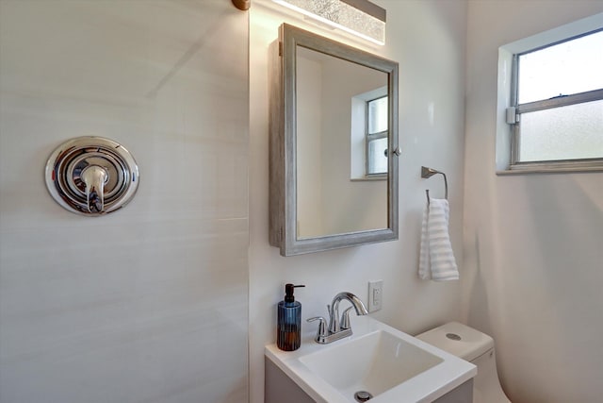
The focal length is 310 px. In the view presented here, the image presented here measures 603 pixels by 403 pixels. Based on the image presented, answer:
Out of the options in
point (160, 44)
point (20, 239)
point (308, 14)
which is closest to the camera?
point (20, 239)

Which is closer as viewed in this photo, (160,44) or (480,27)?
(160,44)

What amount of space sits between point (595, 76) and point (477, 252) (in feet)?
2.76

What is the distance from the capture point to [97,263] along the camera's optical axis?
0.67 meters

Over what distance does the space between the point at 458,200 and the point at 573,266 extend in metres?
0.50

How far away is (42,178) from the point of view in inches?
24.2

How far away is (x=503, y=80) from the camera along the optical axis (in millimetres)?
1401

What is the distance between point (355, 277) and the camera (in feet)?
3.75

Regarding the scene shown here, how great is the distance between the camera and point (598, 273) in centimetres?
114

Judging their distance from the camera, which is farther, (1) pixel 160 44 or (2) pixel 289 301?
(2) pixel 289 301

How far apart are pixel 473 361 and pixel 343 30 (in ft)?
4.39

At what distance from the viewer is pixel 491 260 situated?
4.71 feet

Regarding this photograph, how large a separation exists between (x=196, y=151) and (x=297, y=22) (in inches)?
21.2

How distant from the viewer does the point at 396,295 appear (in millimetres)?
1276

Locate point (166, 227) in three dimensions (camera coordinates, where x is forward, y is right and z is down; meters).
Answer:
(0.74, -0.33, 0.06)

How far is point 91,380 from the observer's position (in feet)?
2.21

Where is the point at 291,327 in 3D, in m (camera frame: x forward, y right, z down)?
(0.92, -0.03, 0.38)

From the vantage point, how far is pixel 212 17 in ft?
2.59

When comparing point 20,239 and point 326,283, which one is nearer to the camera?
point 20,239

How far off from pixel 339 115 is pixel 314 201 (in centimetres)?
32

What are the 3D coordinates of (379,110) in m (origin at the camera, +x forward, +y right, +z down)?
(1.13, 0.29, -0.33)

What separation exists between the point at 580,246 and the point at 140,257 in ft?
5.01

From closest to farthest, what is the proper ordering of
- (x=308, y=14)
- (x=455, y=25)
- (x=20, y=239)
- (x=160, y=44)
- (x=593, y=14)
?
(x=20, y=239) → (x=160, y=44) → (x=308, y=14) → (x=593, y=14) → (x=455, y=25)
